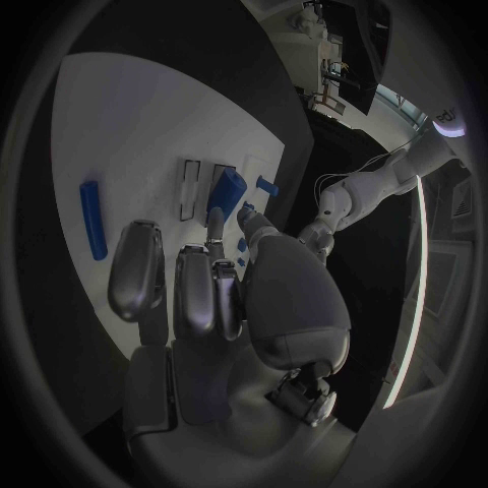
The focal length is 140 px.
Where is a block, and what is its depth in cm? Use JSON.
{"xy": [224, 188], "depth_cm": 15.0}
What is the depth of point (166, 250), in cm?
15.7
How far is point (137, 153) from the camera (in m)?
0.086
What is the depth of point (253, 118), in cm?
17.8
